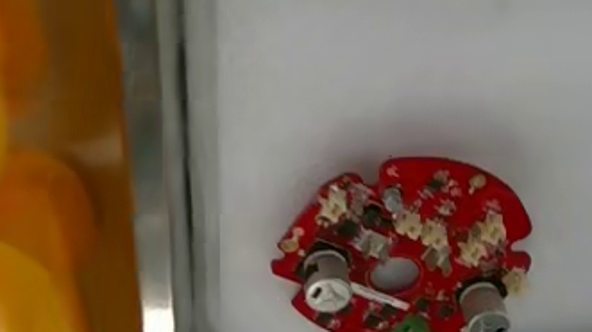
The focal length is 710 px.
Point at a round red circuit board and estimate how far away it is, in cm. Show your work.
Position in the image: (451, 225)
Edges: (281, 255), (516, 243)
Span in the image = √((516 - 281)² + (255 - 243)²) = 235 px
Physical span ≈ 8.6 cm
Distance = focal length × physical span / span in the image = 710 × 8.6 / 235 = 26.0 cm
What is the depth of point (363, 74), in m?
0.24
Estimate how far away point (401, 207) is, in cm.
23.9
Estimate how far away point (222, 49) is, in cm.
22.8
